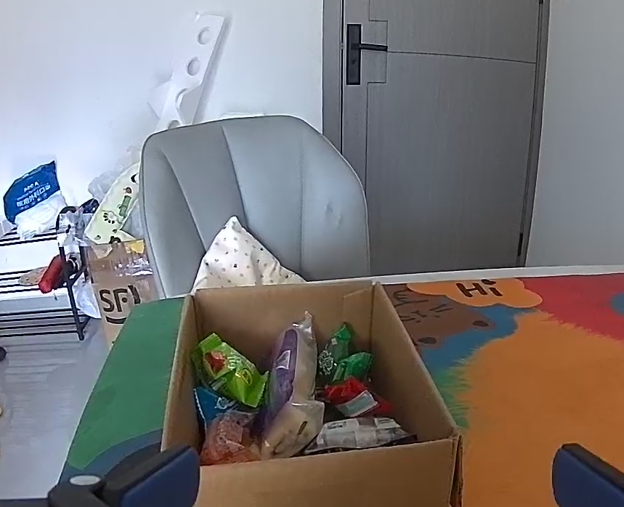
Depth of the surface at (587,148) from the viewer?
167 centimeters
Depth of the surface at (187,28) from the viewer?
183 centimeters
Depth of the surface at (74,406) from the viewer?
162 centimeters
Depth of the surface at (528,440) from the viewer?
38 centimeters
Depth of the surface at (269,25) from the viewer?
185 centimeters
